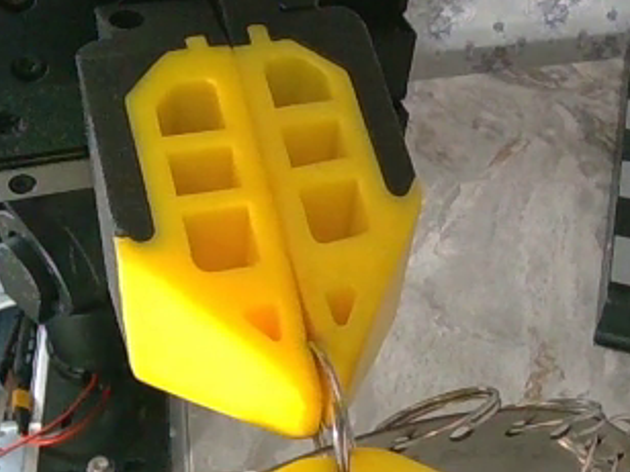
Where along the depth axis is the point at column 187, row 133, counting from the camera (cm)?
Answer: Around 13.0 cm.
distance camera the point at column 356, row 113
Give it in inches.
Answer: It's 5.4 in away.
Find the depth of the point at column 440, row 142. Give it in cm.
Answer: It's roughly 64.2 cm from the lens.
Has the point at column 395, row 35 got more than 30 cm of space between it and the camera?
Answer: No
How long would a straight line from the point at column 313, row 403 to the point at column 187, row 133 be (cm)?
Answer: My estimate is 4.8 cm.
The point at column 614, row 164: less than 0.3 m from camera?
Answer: No
